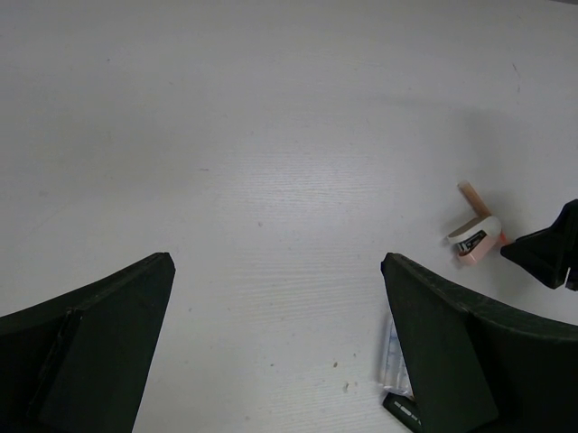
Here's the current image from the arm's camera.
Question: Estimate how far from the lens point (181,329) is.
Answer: Roughly 13.7 inches.

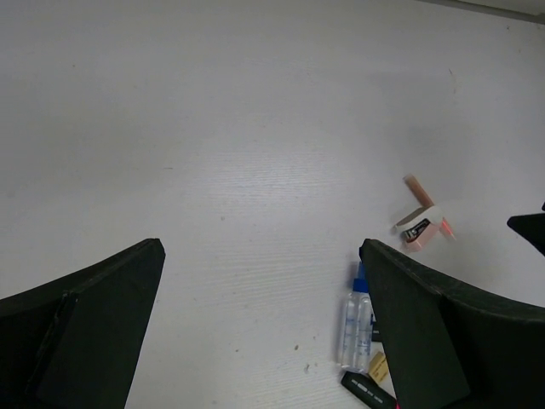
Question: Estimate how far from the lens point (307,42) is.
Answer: Roughly 17.7 inches.

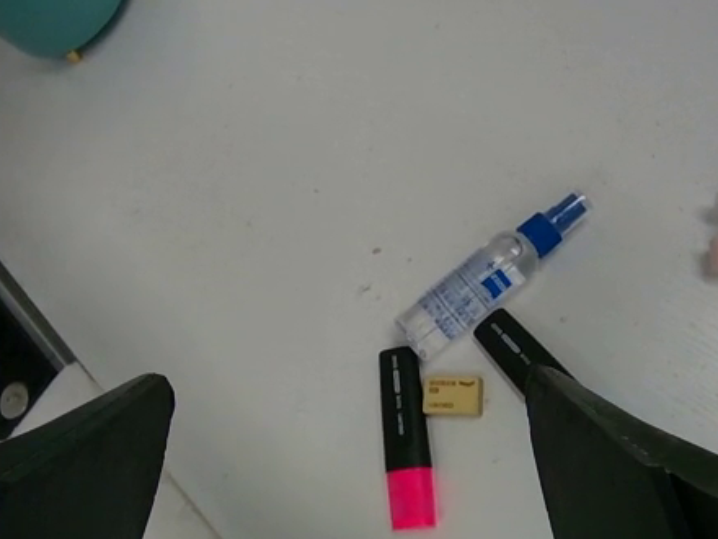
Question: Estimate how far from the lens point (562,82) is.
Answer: Roughly 16.4 inches.

